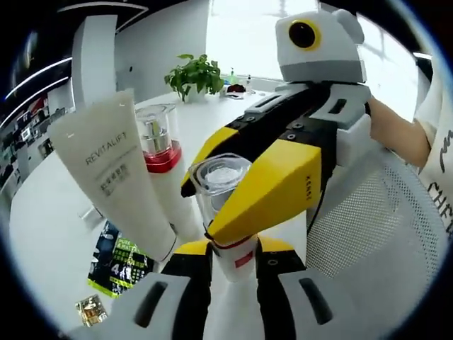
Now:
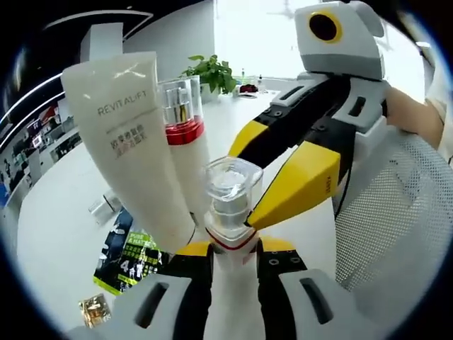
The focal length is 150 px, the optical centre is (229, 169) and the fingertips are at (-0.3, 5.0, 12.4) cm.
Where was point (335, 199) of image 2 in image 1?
[310, 211]
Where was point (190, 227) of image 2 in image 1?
[170, 237]
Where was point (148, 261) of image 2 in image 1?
[136, 265]
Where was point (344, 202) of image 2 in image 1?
[318, 216]
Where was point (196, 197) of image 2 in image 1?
[175, 211]
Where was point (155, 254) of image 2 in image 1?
[141, 259]
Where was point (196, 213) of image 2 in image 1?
[176, 224]
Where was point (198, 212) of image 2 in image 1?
[178, 223]
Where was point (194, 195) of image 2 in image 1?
[173, 210]
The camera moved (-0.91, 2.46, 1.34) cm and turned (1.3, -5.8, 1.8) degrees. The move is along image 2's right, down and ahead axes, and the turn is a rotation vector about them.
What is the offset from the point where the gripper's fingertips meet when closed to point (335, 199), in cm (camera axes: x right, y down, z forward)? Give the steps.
In image 1: (310, 211)
Lens distortion: noticeable, but triangulation still works here
Without the rotation = (310, 211) rotated by (-1.3, 5.8, -1.8) degrees = (333, 215)
Parallax in y = 215 - 199 = 16 px
Pixels from centre = 215 - 169 = 46 px
Depth = (focal length * move down - pixels from centre * move ahead) / parallax = (150 * 2.46 - 46 * 1.34) / 16 = (369 - 61.64) / 16 = 307.36 / 16 = 19.2 cm
Right of the camera ≈ 16.9 cm
Down from the camera ≈ 4.8 cm
Offset = (right, down, depth) - fingertips = (16.9, 4.8, 19.2) - (-0.3, 5.0, 12.4) = (17.2, -0.2, 6.8) cm
Between the fingers? no
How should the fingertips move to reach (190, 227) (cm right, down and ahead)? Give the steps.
In image 1: (170, 237)
Lens distortion: too large to triangulate
Estimated depth ≈ 13.0 cm
Right of the camera ≈ -3.7 cm
Down from the camera ≈ 5.4 cm
Offset = (right, down, depth) - fingertips = (-3.7, 5.4, 13.0) - (-0.3, 5.0, 12.4) = (-3.4, 0.4, 0.6) cm
Between the fingers? maybe
